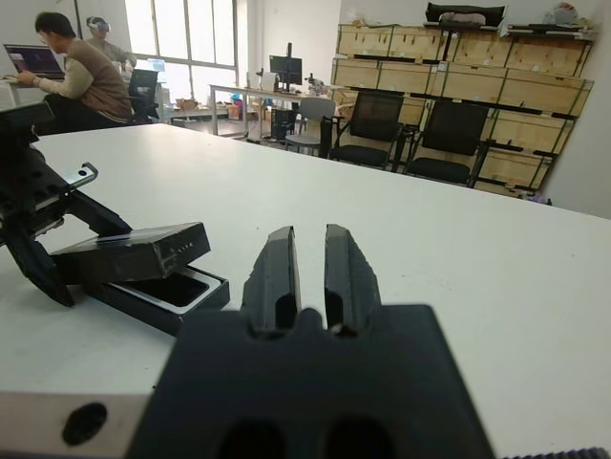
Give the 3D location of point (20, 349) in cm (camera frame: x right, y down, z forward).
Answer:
(-19.2, 6.8, 17.7)

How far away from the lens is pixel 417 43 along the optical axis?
2.537 m

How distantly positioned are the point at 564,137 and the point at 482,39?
1044 mm

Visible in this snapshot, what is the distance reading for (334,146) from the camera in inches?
101.69

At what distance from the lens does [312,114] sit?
2556 millimetres

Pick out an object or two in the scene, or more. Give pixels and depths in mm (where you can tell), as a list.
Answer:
- person (81, 81)
- lid (134, 251): 192 mm
- box (181, 292): 210 mm

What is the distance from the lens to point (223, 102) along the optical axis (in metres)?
4.216

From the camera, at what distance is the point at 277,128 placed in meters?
3.494

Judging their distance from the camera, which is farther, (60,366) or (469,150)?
(469,150)

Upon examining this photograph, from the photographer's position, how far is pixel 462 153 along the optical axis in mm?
2329

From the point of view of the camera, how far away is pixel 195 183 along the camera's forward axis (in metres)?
0.466

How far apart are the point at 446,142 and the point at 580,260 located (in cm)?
230.6

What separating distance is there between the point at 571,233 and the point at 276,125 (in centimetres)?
348.2

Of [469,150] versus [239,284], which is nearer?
[239,284]

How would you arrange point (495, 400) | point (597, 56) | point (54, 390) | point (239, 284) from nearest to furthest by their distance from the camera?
point (54, 390)
point (495, 400)
point (239, 284)
point (597, 56)

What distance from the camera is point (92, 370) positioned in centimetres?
17.2

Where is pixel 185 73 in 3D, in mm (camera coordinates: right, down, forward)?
(-1831, -2422, 3971)

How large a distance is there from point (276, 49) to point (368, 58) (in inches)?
76.07
